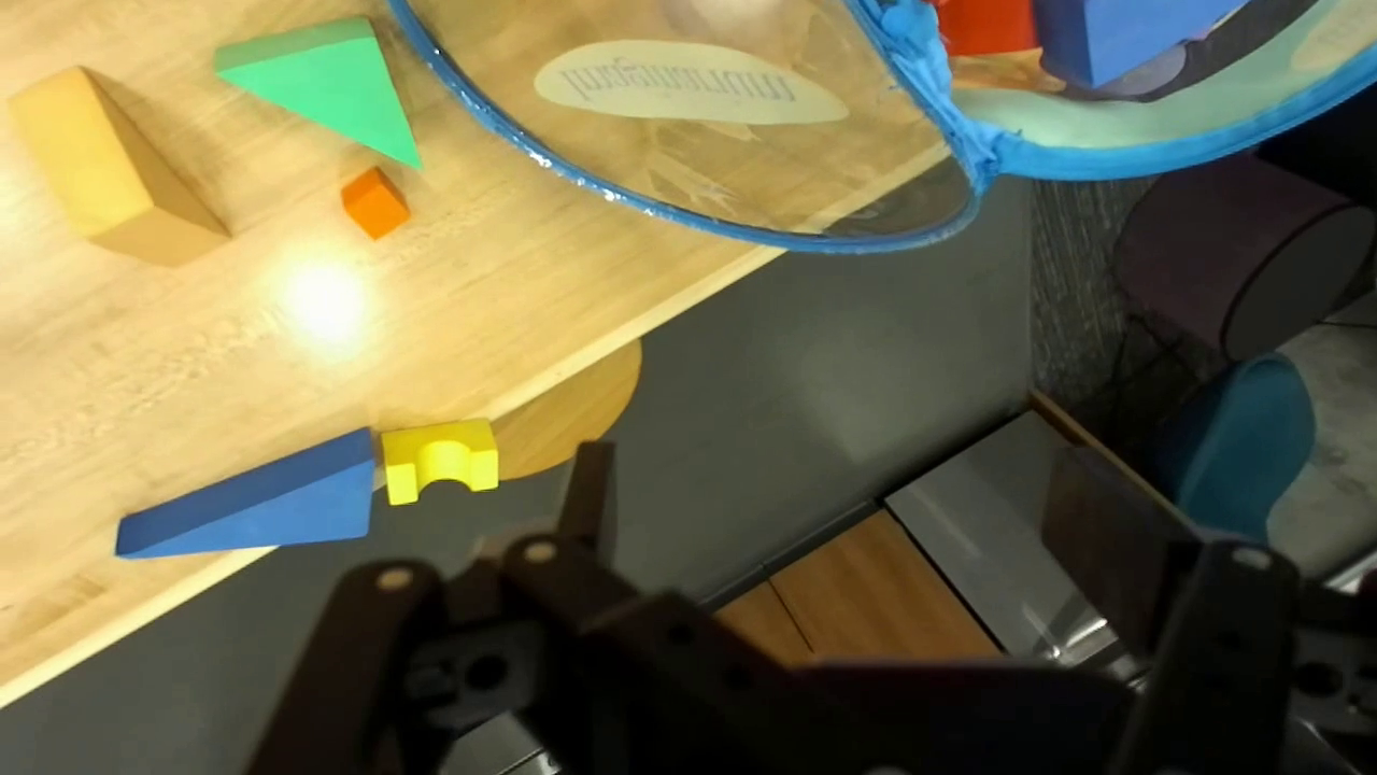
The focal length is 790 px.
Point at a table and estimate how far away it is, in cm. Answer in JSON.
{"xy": [236, 367], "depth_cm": 48.3}
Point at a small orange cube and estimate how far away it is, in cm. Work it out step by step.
Location: (374, 202)
Edge pixels: (353, 220), (395, 188)
Span in pixels = √((395 − 353)² + (220 − 188)²) = 53 px
Physical span ≈ 3.0 cm
Depth = focal length × physical span ÷ span in pixels = 790 × 3.0 ÷ 53 = 44.7 cm
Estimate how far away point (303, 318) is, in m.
0.485
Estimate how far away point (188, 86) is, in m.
0.388
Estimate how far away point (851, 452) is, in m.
2.658
